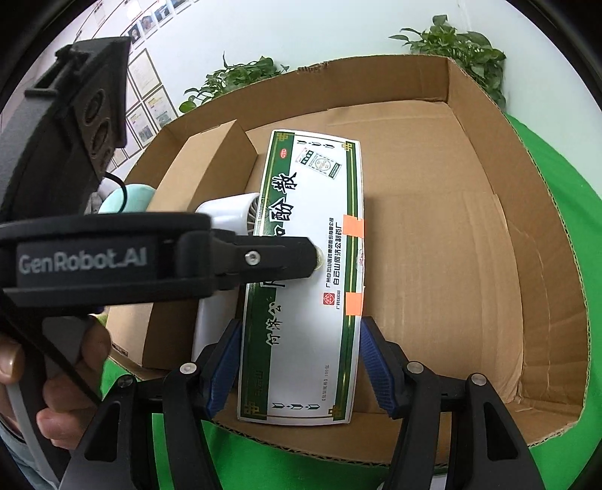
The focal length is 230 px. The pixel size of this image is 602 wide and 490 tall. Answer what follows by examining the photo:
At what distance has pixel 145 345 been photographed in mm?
127

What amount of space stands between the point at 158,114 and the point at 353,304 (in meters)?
1.611

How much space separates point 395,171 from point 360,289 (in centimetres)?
12.8

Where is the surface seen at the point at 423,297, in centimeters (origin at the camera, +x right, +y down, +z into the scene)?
(8.2, 2.5, 13.7)

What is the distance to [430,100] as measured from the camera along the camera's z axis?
7.77 inches

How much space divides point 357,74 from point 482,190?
7.30 inches

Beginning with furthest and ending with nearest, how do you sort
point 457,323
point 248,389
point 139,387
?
point 457,323
point 248,389
point 139,387

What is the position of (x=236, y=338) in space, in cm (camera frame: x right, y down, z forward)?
(-2.9, 3.5, 9.7)

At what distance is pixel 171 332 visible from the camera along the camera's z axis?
0.492 feet

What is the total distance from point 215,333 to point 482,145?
265mm

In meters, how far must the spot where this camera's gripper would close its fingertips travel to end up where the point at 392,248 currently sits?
0.085

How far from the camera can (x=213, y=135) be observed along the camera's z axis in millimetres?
217

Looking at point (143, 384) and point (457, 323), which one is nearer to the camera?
point (143, 384)

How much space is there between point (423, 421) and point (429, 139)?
0.782 feet

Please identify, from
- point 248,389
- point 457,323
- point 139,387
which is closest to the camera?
point 139,387

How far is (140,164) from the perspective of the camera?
28.3cm

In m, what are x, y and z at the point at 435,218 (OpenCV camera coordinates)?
(0.105, -0.033, 0.155)

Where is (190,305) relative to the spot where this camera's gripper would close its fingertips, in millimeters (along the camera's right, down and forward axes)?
(-88, 0, 38)

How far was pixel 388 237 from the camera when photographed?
163 mm

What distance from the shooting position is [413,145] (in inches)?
7.41

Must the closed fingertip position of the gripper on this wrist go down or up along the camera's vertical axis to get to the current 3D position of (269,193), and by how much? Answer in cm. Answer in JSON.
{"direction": "up", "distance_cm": 7.4}

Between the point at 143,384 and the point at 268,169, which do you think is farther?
the point at 268,169

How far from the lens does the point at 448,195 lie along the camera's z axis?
157 mm

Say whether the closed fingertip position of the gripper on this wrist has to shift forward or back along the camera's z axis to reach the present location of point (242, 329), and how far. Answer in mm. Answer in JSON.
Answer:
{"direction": "back", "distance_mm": 23}

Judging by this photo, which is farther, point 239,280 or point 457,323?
point 457,323

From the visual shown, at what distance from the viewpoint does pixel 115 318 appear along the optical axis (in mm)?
147

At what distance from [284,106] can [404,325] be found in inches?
11.20
